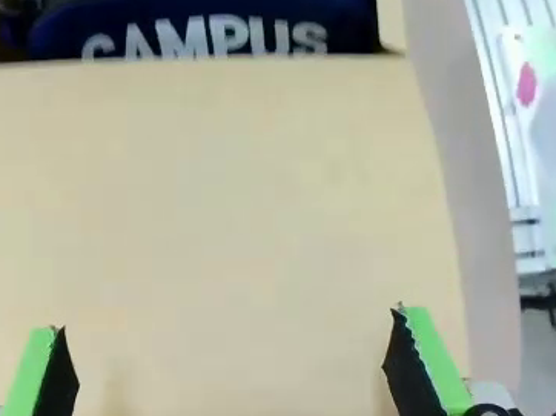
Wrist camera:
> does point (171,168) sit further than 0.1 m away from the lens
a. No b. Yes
b
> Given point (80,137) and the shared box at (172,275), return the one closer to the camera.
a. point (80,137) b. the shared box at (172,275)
b
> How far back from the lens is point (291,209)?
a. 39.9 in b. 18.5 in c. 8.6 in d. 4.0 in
c
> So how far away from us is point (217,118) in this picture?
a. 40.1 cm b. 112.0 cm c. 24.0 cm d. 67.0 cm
c
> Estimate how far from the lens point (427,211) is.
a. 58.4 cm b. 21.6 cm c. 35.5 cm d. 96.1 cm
b
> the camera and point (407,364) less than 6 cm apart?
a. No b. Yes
a
